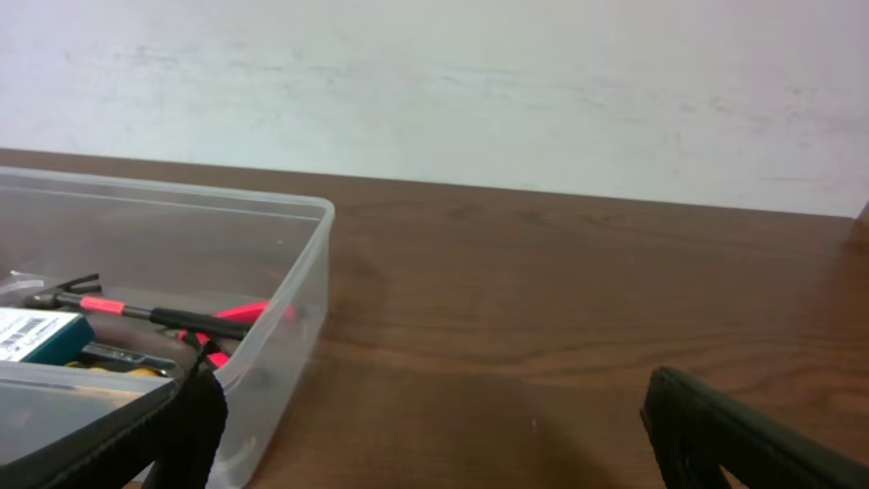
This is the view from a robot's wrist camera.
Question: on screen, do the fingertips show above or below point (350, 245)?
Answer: Below

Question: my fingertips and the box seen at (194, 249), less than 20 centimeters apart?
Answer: No

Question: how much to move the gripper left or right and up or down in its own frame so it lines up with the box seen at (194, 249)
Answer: Left 19.3 centimeters, down 8.2 centimeters

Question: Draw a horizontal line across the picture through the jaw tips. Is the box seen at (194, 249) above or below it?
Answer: Above

